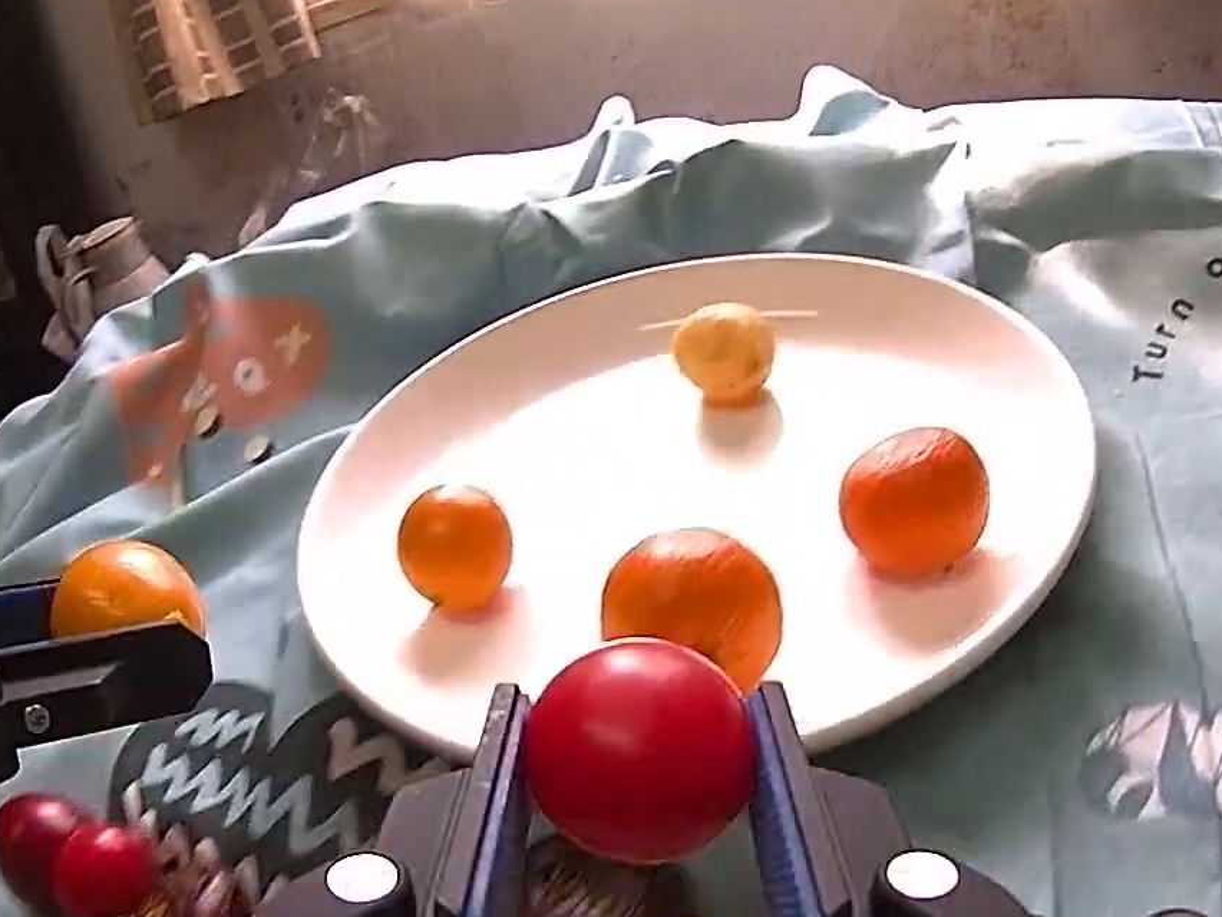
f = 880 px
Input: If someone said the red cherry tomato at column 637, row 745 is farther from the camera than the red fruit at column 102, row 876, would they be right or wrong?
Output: wrong
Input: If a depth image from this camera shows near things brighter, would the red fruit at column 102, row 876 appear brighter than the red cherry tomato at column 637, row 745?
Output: no
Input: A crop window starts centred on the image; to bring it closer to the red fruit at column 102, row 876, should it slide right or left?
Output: left
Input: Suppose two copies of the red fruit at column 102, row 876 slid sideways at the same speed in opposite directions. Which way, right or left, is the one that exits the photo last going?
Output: right
